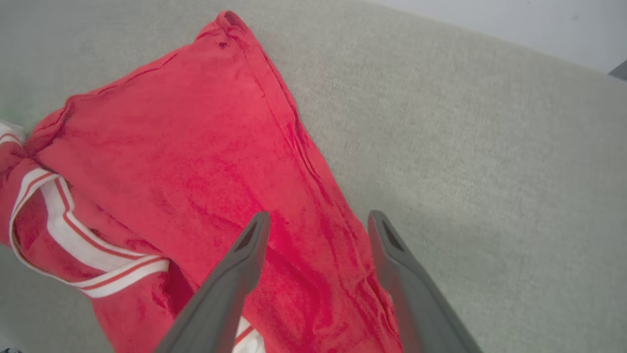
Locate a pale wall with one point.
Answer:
(539,24)

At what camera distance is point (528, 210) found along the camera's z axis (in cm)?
18.5

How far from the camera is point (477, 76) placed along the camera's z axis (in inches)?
9.06

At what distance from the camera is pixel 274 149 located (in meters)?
0.212

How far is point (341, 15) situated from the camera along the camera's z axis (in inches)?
10.50

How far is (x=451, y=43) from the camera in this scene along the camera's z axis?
24.8 centimetres

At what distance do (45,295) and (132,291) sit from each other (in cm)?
13.6

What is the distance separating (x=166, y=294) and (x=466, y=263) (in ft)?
0.716

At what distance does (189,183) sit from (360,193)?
0.144 meters

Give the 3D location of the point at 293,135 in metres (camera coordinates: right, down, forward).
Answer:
(-0.017, -0.034, 0.211)

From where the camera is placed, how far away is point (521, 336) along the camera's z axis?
16.2 cm

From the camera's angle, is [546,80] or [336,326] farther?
[546,80]

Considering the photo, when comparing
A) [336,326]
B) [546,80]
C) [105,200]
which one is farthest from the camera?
[546,80]

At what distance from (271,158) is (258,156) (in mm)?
11

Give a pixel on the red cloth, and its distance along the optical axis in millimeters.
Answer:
[196,147], 217 millimeters

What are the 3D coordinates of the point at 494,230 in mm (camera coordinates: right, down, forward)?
(138, 42, 181)

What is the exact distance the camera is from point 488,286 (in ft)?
0.561

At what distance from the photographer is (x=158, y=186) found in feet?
0.659

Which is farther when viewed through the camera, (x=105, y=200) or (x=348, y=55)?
(x=348, y=55)
